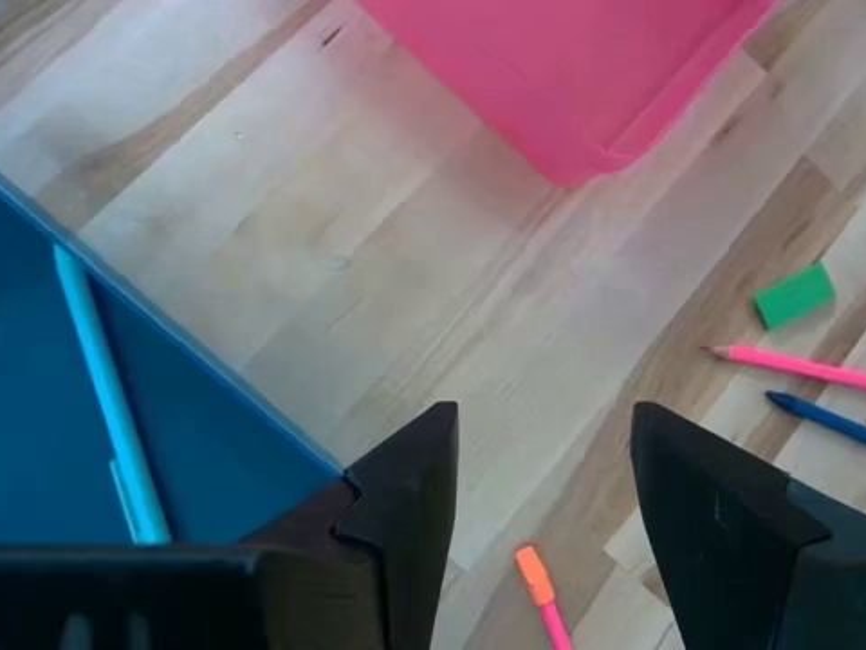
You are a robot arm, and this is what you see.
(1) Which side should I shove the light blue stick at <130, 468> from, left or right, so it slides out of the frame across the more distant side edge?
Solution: left
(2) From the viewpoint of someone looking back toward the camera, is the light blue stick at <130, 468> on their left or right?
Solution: right
